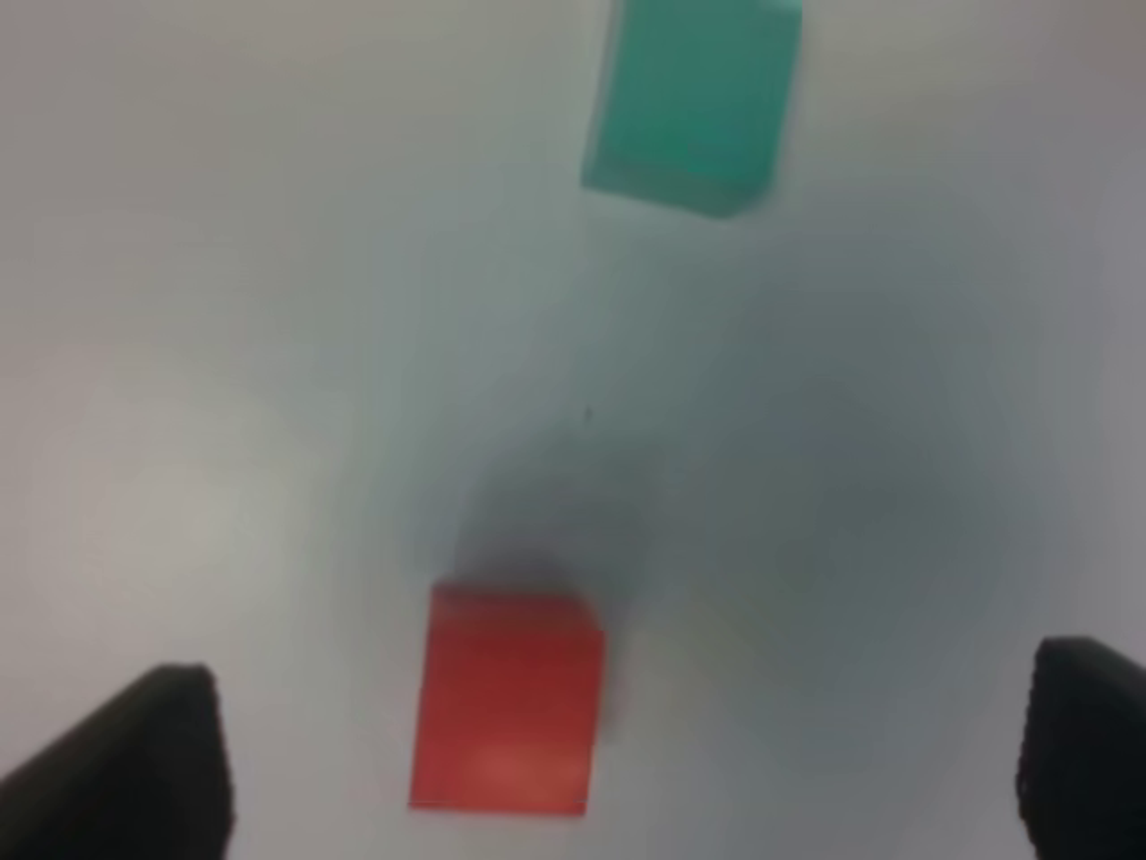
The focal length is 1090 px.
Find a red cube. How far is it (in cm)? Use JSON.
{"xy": [507, 697], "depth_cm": 24.3}
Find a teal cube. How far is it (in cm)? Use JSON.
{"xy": [695, 104], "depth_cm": 24.6}
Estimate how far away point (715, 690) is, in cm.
29.3
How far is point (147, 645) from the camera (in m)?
0.269
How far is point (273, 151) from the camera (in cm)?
27.4
